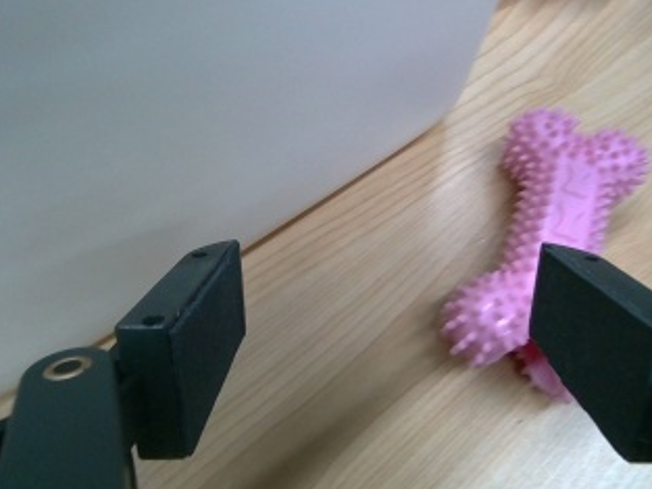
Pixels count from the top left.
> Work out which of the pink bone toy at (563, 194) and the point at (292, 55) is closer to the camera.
point at (292, 55)
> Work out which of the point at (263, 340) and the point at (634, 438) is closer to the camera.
point at (634, 438)
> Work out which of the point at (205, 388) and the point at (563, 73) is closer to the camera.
point at (205, 388)
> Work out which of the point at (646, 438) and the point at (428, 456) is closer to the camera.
point at (646, 438)
